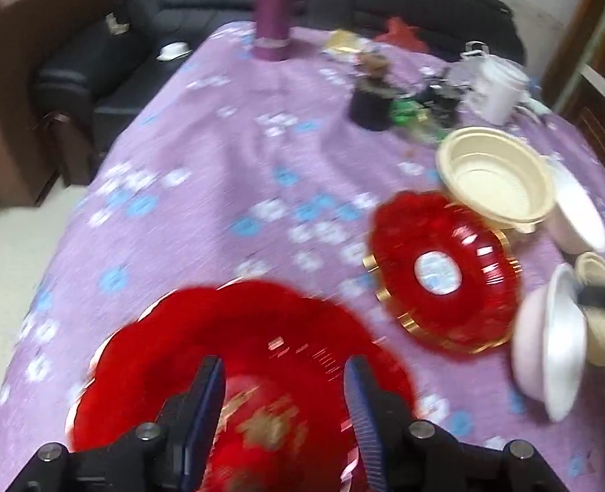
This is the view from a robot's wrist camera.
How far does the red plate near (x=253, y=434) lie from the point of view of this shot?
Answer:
around 18.8 cm
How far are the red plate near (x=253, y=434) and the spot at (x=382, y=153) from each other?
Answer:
around 31.7 cm
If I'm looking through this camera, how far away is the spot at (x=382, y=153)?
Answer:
around 37.9 cm
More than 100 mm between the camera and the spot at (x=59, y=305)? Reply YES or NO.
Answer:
YES
